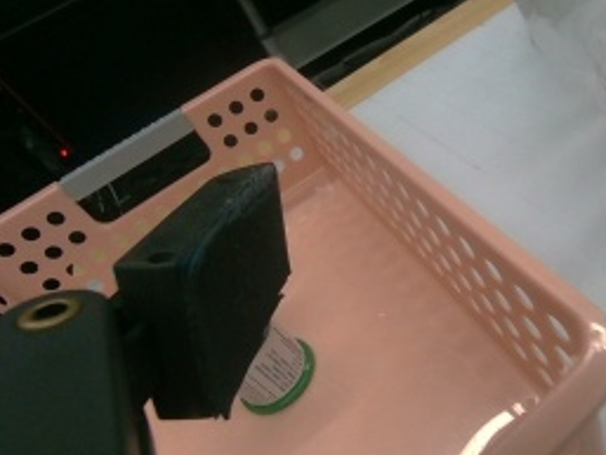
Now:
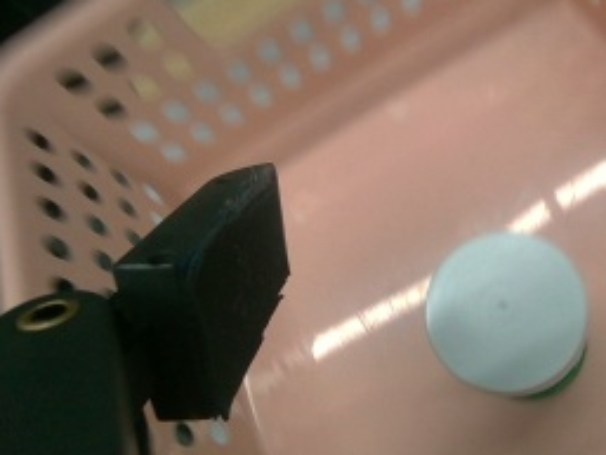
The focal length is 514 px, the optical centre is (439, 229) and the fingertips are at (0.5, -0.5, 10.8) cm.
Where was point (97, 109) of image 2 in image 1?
[19, 268]
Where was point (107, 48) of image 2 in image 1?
[32, 229]
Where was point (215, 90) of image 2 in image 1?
[104, 255]
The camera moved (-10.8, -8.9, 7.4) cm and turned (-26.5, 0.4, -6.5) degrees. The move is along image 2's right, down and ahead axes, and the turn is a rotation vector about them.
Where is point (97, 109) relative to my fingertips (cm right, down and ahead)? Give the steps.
Same point in image 1: (19, 268)
Lens distortion: small
With the camera's turn undone = (19, 268) rotated by (26.5, -0.4, 6.5) degrees = (-18, -37)
Parallax in y = -37 − 109 = -146 px
Pixels from centre = -37 − 229 = -266 px
Depth = (focal length × move down − pixels from centre × move ahead) ÷ parallax = (514 × (-8.9) − (-266) × 7.4) ÷ (-146) = (-4574.6 − (-1968.4)) ÷ (-146) = -2606.2 ÷ (-146) = 17.9 cm
Right of the camera ≈ -12.1 cm
Down from the camera ≈ -4.2 cm
Offset = (right, down, depth) − fingertips = (-12.1, -4.2, 17.9) − (0.5, -0.5, 10.8) = (-12.6, -3.7, 7.1) cm
Between the fingers? no
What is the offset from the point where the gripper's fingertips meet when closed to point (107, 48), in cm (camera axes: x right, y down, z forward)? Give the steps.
Same point in image 1: (32, 229)
Lens distortion: small
With the camera's turn undone = (32, 229) rotated by (26.5, -0.4, 6.5) degrees = (-15, -85)
Parallax in y = -85 − 48 = -133 px
Pixels from centre = -85 − 229 = -314 px
Depth = (focal length × move down − pixels from centre × move ahead) ÷ parallax = (514 × (-8.9) − (-314) × 7.4) ÷ (-133) = (-4574.6 − (-2323.6)) ÷ (-133) = -2251 ÷ (-133) = 16.9 cm
Right of the camera ≈ -11.1 cm
Down from the camera ≈ -6.0 cm
Offset = (right, down, depth) − fingertips = (-11.1, -6.0, 16.9) − (0.5, -0.5, 10.8) = (-11.6, -5.5, 6.1) cm
Between the fingers? no
